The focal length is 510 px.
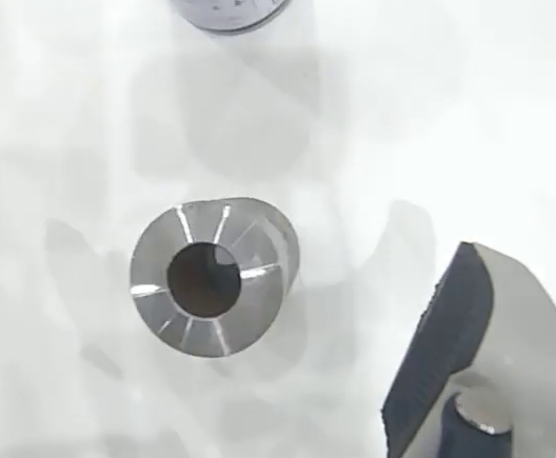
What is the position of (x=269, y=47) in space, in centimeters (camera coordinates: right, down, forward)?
(-0.4, -5.8, 16.4)

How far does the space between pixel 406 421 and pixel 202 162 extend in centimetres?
10.8

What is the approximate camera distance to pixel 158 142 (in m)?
0.17

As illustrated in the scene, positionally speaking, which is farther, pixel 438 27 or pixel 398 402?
pixel 438 27

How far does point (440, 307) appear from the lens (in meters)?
0.10

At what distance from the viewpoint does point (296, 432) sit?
0.17 meters

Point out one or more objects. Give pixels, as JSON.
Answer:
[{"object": "small silver metal collet", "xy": [211, 281]}]

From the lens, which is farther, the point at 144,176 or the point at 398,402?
the point at 144,176

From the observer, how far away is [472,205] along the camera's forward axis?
162mm

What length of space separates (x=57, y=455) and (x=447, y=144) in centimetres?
17.7

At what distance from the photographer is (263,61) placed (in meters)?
0.16

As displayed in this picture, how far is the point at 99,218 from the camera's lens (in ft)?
0.57

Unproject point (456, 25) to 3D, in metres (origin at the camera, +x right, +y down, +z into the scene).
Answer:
(0.052, -0.060, 0.157)

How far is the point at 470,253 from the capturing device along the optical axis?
0.337 feet

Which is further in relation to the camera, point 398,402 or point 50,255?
point 50,255

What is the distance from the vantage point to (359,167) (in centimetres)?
16.4

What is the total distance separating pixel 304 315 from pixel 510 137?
8.4 cm

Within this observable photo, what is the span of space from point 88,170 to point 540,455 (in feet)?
0.50
